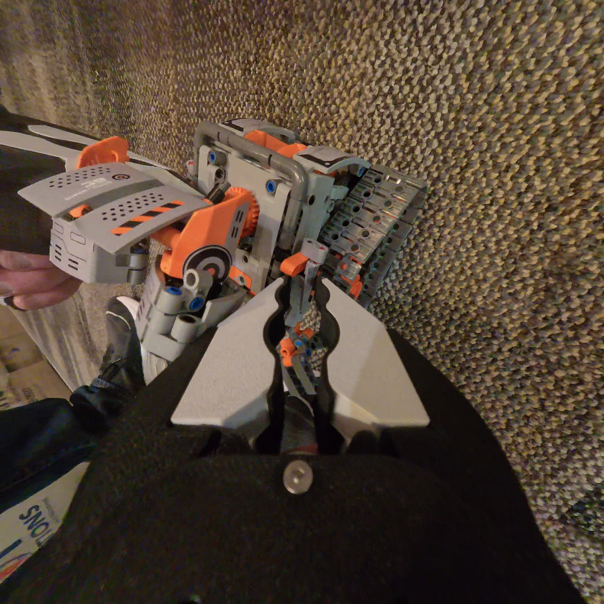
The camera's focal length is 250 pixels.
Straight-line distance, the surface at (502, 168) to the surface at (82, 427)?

~0.674m

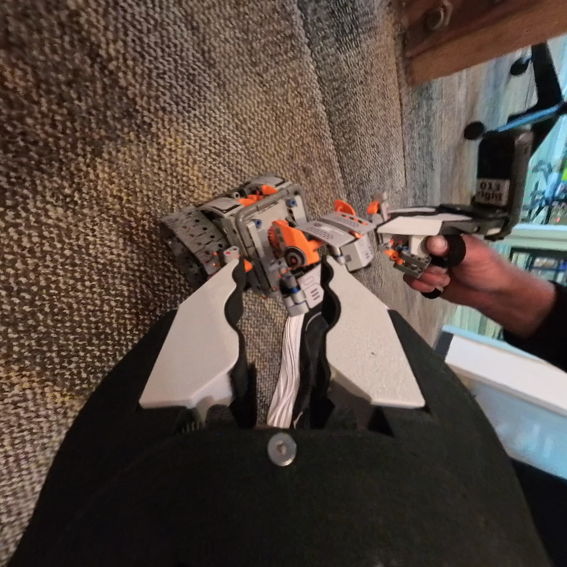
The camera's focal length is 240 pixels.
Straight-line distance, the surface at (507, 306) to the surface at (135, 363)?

~0.393m

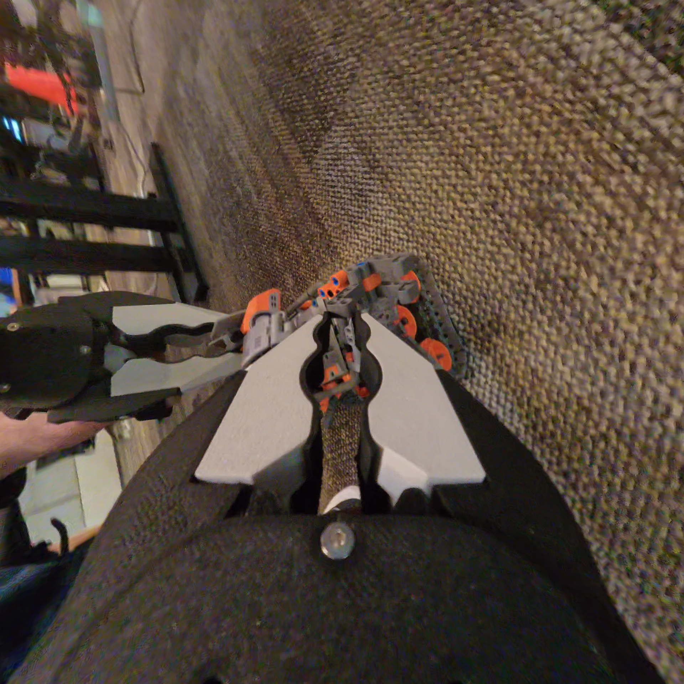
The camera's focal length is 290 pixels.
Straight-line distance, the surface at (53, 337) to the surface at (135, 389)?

~0.061m

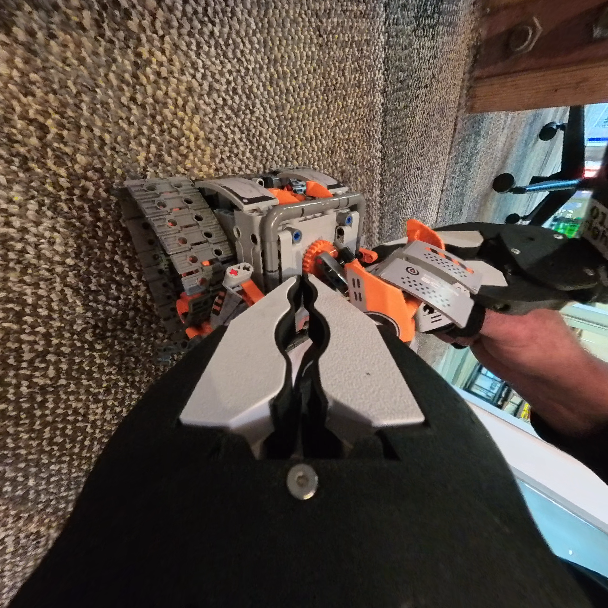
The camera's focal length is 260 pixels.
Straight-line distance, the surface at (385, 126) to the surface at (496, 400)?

~4.574m

